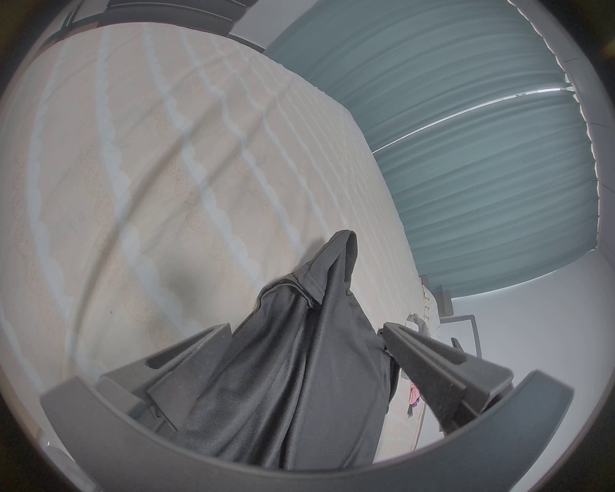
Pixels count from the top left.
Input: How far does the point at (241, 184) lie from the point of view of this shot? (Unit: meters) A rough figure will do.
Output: 0.17
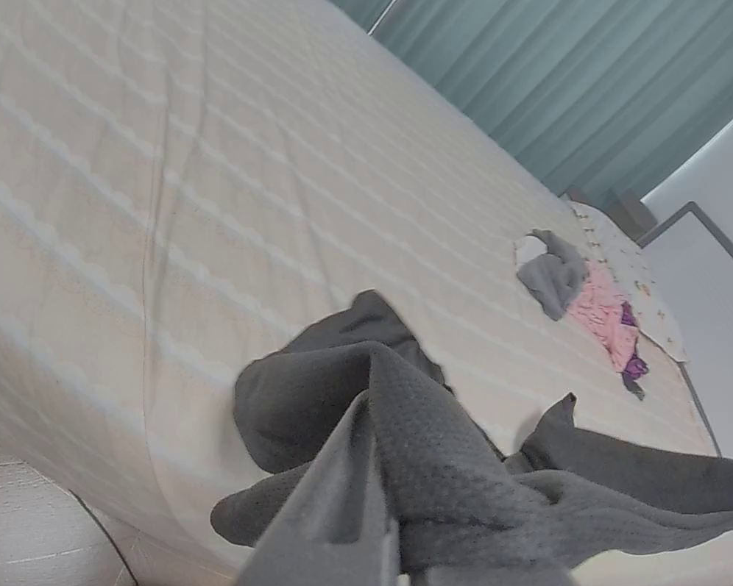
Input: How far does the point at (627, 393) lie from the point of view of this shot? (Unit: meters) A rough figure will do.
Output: 0.78
